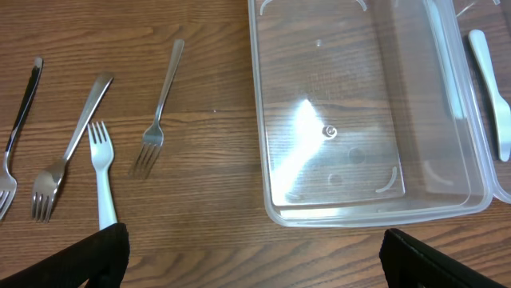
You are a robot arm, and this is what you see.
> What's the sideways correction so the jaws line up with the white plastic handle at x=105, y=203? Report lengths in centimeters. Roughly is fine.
Roughly 17 centimeters left for the white plastic handle at x=105, y=203.
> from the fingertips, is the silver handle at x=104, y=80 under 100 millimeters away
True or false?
false
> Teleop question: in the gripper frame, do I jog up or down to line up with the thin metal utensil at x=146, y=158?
For pointing at the thin metal utensil at x=146, y=158, the required vertical shift in the gripper frame is down.
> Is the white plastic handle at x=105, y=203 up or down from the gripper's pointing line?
To aim directly at the white plastic handle at x=105, y=203, the end effector must shift, in its own frame, down.
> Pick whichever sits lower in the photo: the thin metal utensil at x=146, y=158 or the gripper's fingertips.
The gripper's fingertips are lower in the photo.
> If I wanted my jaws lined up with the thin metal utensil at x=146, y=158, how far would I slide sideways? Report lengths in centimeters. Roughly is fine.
Probably 13 centimeters left.
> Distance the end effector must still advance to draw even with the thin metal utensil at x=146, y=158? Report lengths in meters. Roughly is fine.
Roughly 0.19 meters.
